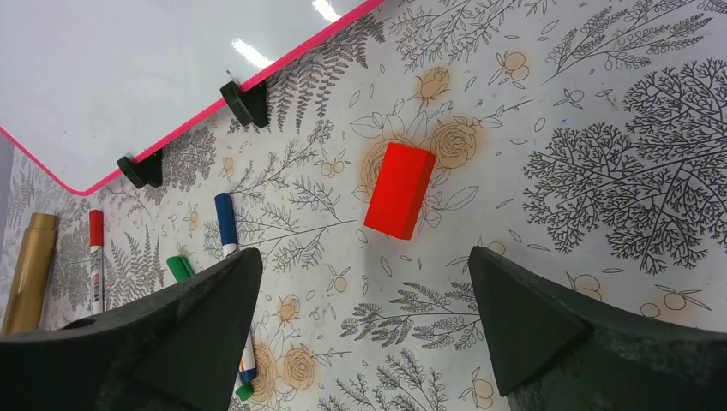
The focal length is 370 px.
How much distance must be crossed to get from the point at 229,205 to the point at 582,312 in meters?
0.265

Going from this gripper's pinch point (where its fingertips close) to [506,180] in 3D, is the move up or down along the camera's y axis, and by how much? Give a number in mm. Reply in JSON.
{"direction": "up", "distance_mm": 33}

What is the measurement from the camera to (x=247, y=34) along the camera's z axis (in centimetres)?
24.5

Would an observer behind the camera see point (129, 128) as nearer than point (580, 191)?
No

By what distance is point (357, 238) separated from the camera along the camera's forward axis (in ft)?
0.758

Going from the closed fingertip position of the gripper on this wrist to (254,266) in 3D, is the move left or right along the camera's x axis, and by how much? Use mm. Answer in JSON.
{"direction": "left", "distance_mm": 41}

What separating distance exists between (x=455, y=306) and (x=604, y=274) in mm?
70

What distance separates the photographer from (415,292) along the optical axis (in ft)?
0.677

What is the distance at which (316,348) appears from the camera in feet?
0.783

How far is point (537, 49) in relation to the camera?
7.32 inches

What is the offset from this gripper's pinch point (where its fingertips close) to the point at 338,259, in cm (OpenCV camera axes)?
(-1.8, 1.4, 8.8)

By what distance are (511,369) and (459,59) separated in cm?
16.5

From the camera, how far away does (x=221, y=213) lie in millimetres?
292

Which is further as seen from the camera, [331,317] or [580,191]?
[331,317]

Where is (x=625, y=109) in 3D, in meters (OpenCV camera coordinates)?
(0.115, -0.045, 0.163)

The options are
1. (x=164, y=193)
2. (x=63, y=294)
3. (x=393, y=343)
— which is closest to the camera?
(x=393, y=343)

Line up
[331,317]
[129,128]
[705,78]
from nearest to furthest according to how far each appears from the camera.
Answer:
1. [705,78]
2. [331,317]
3. [129,128]

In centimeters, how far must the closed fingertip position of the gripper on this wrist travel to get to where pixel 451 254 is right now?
6.7

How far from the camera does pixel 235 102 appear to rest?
266 mm

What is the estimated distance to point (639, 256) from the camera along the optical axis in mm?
154

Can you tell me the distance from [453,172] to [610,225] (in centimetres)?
7.8

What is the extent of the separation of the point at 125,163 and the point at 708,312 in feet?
1.348

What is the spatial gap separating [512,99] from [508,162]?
0.033 m

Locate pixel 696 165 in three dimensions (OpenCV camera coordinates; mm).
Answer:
(132, -18, 147)

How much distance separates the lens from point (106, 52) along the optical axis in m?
0.281

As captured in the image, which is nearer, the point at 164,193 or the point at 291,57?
the point at 291,57

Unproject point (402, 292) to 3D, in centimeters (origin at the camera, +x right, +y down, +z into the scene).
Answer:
(2.0, 4.7, 21.1)
